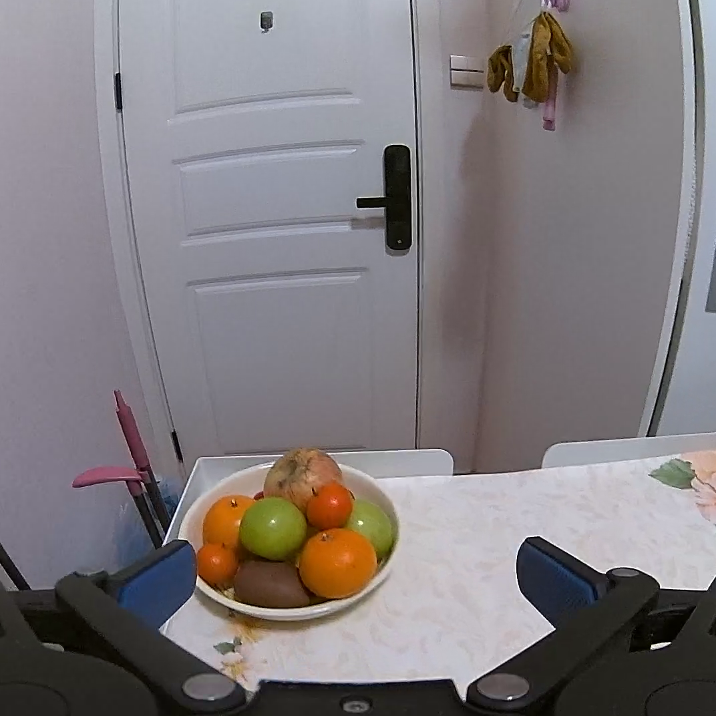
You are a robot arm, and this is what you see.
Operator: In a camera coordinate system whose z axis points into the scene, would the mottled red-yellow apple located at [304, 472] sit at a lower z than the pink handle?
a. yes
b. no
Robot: a. yes
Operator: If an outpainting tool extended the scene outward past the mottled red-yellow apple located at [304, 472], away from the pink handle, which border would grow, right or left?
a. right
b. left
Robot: a. right
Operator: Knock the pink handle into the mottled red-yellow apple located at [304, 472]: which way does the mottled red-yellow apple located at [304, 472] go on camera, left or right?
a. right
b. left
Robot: a. right
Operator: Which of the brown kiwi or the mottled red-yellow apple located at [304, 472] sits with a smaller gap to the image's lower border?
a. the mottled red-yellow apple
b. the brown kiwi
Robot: b. the brown kiwi
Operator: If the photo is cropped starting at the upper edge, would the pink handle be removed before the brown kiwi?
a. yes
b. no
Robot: a. yes
